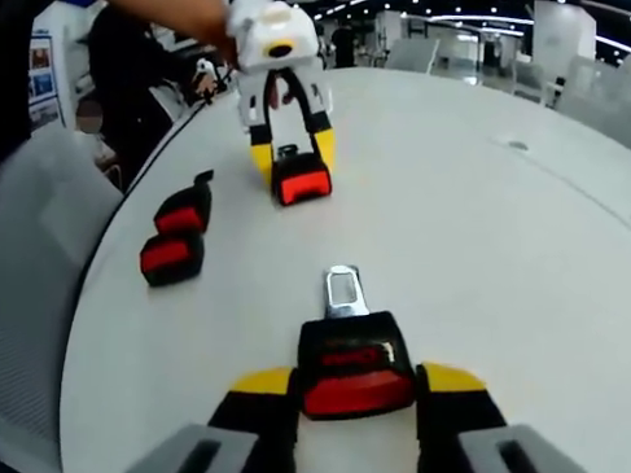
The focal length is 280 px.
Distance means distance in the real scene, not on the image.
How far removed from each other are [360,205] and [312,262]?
7.7cm

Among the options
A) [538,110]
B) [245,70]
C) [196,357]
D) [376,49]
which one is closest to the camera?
[196,357]

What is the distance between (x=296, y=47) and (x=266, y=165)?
12.0 cm

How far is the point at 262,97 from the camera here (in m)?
0.252

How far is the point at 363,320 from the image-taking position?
121 millimetres

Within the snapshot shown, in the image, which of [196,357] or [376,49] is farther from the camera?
[376,49]

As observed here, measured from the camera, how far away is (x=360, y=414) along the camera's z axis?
9.8 centimetres

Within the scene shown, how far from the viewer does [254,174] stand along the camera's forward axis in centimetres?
32.7

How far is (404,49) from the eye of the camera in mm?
1359

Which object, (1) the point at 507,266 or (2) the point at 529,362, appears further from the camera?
(1) the point at 507,266

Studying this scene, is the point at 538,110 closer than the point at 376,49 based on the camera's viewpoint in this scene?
Yes

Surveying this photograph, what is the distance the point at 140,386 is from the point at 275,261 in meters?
0.133

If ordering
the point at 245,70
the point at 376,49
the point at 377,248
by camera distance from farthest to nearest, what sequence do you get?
the point at 376,49, the point at 245,70, the point at 377,248

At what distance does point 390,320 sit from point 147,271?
0.590ft

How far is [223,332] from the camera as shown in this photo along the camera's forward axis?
155 millimetres

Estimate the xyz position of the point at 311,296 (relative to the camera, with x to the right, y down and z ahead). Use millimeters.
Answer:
(-3, 37, 168)

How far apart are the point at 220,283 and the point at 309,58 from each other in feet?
0.729

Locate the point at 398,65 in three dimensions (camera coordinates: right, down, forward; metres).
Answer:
(0.474, -1.062, 1.386)

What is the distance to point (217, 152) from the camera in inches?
17.23

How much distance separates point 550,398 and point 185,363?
207mm

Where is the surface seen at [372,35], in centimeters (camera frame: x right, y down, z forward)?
(110.4, -449.9, 478.7)

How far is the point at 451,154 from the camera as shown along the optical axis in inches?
12.08

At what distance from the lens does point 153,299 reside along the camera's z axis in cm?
18.5
